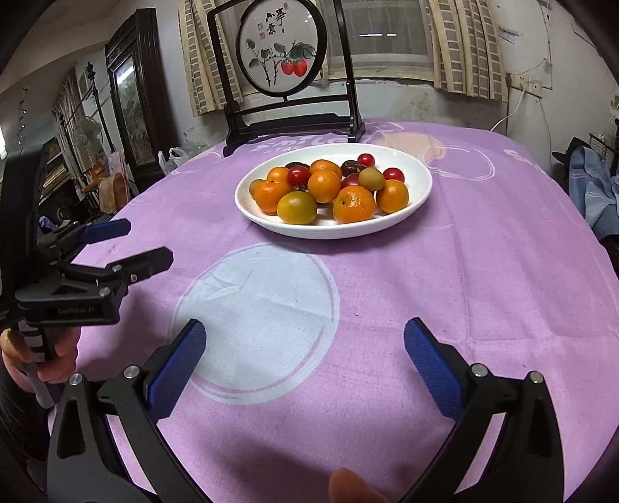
(1) In this picture, how far from the camera is the pale printed circle near (x=259, y=321), in cm?
Solution: 18.6
(2) Say whether the spot at pixel (x=316, y=57) sits closer to the lens than the spot at pixel (x=369, y=94) does. Reply YES or NO.
Solution: YES.
(3) What's the length of the vector from the spot at pixel (x=238, y=335) to the pale printed circle near (x=259, y=321), in cm?
Solution: 2.1
(4) What depth does the camera see the spot at pixel (x=467, y=376) at, in cm?
Solution: 6.1
(5) Judging from the image, how far is the spot at pixel (x=369, y=94) from the spot at pixel (x=197, y=250), in cm?
Solution: 107.7
(6) Guess how far the spot at pixel (x=197, y=250) is from the lens. I need it in cm.
Solution: 27.3
